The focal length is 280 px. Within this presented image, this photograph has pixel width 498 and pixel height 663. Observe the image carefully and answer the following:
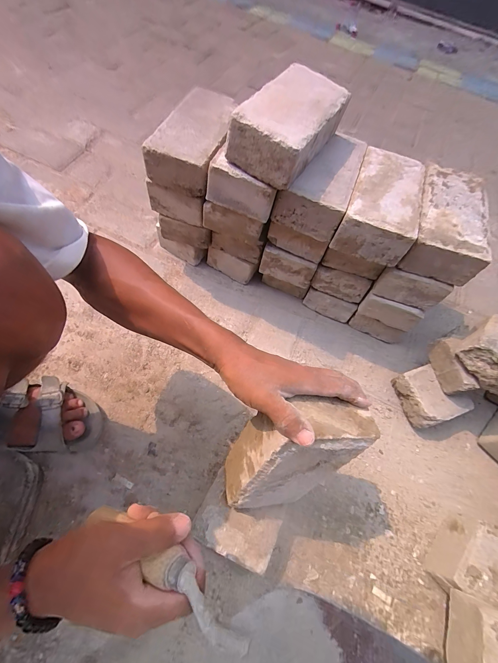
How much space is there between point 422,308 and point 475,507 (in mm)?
361

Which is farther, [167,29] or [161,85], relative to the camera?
[167,29]

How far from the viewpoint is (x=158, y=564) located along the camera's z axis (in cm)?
18.7

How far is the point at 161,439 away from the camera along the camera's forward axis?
1.554 ft

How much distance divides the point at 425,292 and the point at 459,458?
12.81 inches

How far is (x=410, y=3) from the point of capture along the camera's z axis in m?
1.156

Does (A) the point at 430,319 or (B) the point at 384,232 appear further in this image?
(A) the point at 430,319

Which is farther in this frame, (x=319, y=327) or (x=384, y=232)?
(x=319, y=327)

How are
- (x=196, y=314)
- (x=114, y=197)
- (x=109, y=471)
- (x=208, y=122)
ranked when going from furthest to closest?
(x=114, y=197)
(x=208, y=122)
(x=109, y=471)
(x=196, y=314)

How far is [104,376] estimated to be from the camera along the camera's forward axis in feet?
1.676

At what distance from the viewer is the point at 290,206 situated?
43.2 centimetres

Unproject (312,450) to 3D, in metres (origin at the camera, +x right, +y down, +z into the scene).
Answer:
(0.059, 0.113, 0.260)

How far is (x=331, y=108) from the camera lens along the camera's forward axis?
16.47 inches

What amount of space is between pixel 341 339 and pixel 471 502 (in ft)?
1.197

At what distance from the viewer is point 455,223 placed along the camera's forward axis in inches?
17.04

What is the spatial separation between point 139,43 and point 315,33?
2.271 feet

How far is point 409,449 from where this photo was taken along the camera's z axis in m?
0.530

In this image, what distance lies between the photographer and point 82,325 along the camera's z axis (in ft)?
1.811

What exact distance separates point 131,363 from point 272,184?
1.299 feet

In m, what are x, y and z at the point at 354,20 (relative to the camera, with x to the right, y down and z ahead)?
(0.408, -1.211, 1.184)

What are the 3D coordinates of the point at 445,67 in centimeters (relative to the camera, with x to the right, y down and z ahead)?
(75.9, -101.9, 117.6)

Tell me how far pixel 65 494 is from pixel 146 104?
1.067 metres

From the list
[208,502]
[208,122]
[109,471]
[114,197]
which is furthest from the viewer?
[114,197]
